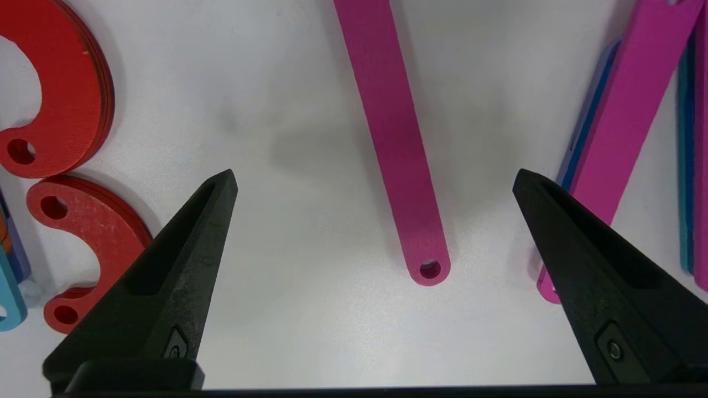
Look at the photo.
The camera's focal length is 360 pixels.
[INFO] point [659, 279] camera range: 75 millimetres
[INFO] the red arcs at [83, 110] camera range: 127 millimetres
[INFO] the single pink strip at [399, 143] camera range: 135 millimetres
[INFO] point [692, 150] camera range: 140 millimetres
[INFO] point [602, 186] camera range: 136 millimetres
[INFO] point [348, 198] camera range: 148 millimetres
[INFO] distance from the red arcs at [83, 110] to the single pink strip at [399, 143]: 115 millimetres
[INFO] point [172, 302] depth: 74 millimetres
